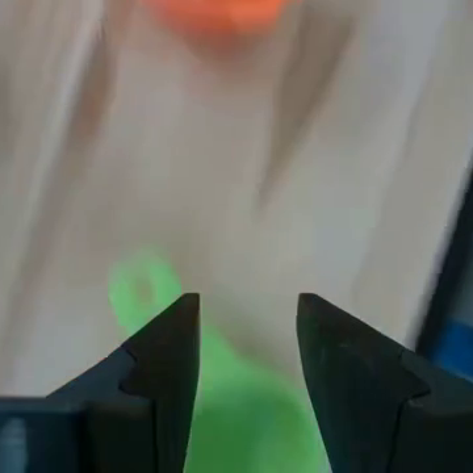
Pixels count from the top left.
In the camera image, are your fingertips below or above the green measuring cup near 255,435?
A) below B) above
B
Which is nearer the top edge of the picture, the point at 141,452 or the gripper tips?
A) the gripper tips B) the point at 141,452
A
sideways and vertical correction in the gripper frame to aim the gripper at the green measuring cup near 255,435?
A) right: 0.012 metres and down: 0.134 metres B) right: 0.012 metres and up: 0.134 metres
A
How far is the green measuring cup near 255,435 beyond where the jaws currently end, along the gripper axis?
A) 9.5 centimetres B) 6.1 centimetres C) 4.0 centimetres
A
